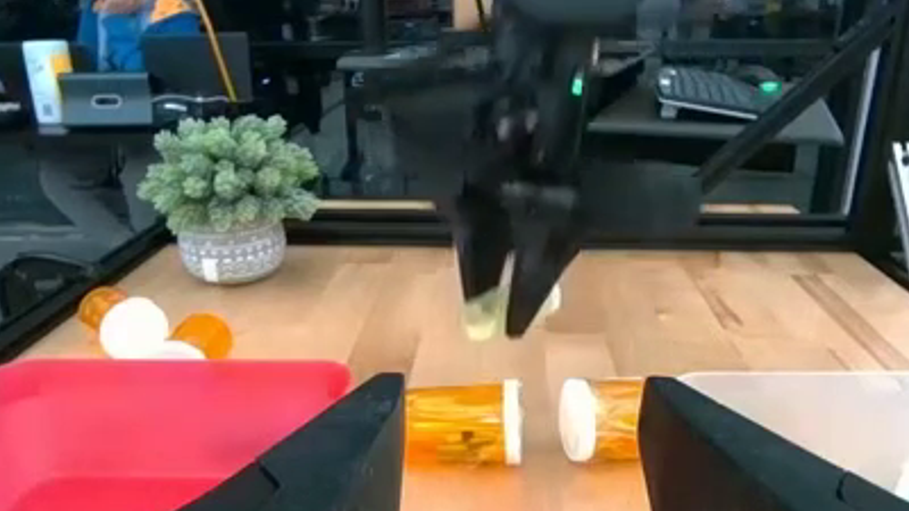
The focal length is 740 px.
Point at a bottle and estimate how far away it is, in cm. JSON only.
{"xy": [462, 421], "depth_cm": 40.2}
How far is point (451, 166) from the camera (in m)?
0.36
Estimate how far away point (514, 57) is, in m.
0.32
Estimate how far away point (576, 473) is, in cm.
40.2
